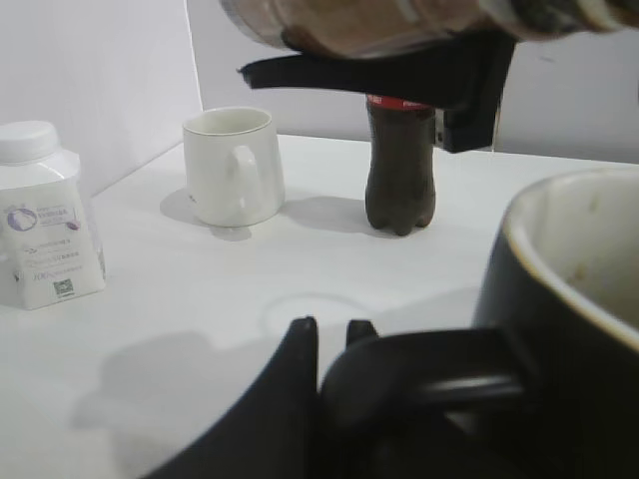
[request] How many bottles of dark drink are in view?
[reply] There is one bottle of dark drink.
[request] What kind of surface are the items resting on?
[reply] A smooth white tabletop
[request] How far does the white jar located at (45, 214) lie from the point of view of this shot? Roughly is fine.
[reply] About 33 cm.
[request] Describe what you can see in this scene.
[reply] A white mug, a dark bottle with a red label and a white bottle with printed text stand on a white surface with pale panels behind them. Black gripper parts fill the lower foreground, next to a cup with a pale rim on the right. Another black piece and a blurry rounded object appear at the top.
[request] Tell me the distance from the camera to the white mug located at (232, 165). Roughly is fine.
[reply] About 41 cm from the camera.
